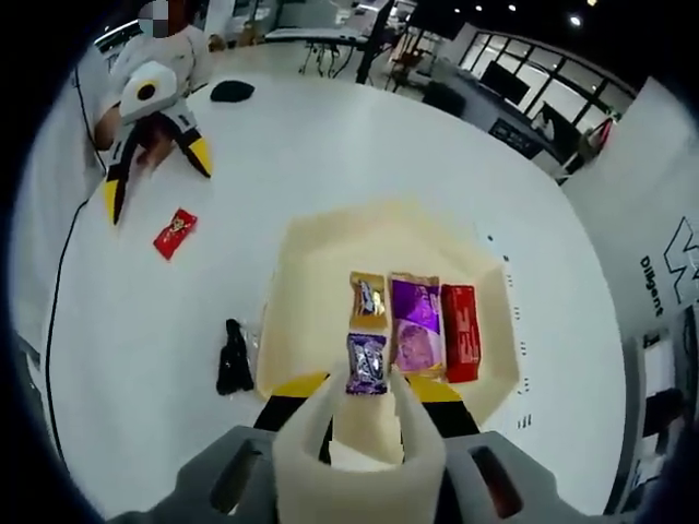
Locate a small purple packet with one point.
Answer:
(367, 364)

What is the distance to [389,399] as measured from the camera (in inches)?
5.69

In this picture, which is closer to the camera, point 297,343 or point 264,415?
point 264,415

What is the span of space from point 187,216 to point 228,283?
80 mm

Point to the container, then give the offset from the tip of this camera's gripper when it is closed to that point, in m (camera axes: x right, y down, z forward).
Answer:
(328,251), offset (-0.039, -0.072, 0.061)

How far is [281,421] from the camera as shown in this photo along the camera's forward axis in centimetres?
6.2

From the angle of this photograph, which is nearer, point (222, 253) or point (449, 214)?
point (222, 253)

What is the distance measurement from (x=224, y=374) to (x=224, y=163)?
229 mm

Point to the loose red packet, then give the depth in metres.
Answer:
[175, 233], 0.152 metres

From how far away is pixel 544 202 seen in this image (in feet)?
1.444

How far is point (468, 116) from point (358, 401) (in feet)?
8.488

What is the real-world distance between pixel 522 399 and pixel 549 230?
0.376 metres

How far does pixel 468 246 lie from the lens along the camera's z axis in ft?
0.682

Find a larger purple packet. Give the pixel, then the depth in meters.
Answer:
[416,325], 0.160 meters

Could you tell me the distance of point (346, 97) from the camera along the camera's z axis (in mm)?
383

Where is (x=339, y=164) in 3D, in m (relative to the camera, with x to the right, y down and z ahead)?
(-0.028, -0.130, 0.258)

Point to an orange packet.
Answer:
(369, 300)

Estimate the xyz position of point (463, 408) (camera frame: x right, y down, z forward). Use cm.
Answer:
(3.8, 5.2, 6.9)

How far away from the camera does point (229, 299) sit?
0.502 ft

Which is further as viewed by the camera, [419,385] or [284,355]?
[284,355]

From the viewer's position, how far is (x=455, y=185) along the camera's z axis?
311mm

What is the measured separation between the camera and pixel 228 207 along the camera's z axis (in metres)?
0.189
